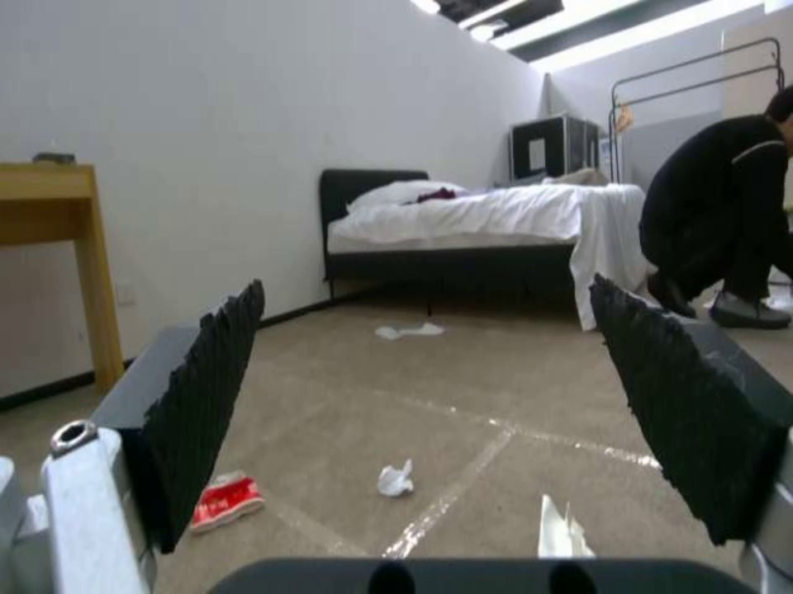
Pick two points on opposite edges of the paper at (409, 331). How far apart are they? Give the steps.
True span ≈ 38.3 cm
Endpoints: (377, 334), (443, 328)
Span in the image = √((443 − 377)² + (334 − 328)²) = 66 px
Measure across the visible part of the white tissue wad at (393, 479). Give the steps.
True span ≈ 7.6 cm
Endpoints: (378, 480), (409, 478)
Span in the image = √((409 − 378)² + (480 − 478)²) = 31 px
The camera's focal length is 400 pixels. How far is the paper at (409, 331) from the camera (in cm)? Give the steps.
Depth = focal length × true span ÷ span in the image = 400 × 38.3 ÷ 66 = 232.1 cm
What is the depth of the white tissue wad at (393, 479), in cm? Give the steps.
Depth = focal length × true span ÷ span in the image = 400 × 7.6 ÷ 31 = 98.1 cm
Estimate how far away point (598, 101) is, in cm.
602.4
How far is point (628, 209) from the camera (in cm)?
245.1
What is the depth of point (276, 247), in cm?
289.6
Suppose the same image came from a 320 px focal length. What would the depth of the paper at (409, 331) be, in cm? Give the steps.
Depth = focal length × true span ÷ span in the image = 320 × 38.3 ÷ 66 = 185.7 cm
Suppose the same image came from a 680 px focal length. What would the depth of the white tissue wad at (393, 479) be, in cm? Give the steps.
Depth = focal length × true span ÷ span in the image = 680 × 7.6 ÷ 31 = 166.7 cm
